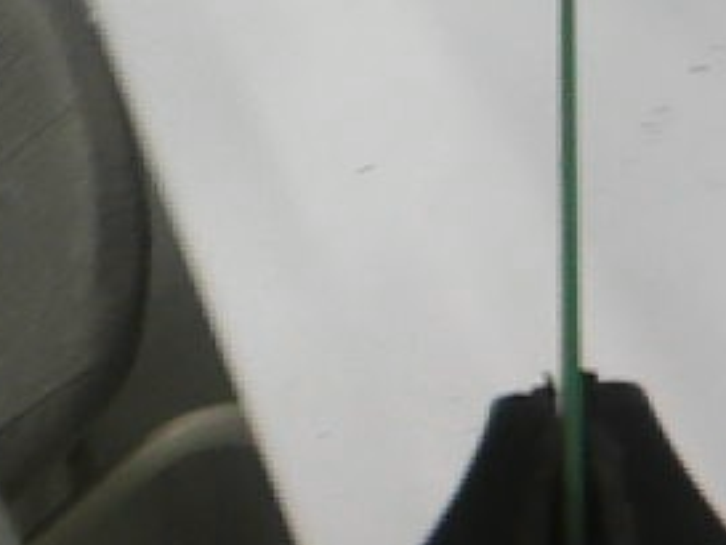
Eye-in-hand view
Operator: What is the Euclidean distance between the surface at <17, 22> and the surface at <397, 83> in millimeters?
Robot: 822 mm
Operator: From the camera, how far is the surface at <714, 309> in millimeters?
Robot: 269 mm
Operator: Could you estimate how far the surface at <17, 22> is from the camera in millimeters?
Robot: 1104 mm
Operator: What is the depth value of the surface at <487, 216> in millimeters?
Robot: 316 mm
Operator: I'd like the distance from the camera to the surface at <128, 315>. Give it in millimeters.
Robot: 933 mm
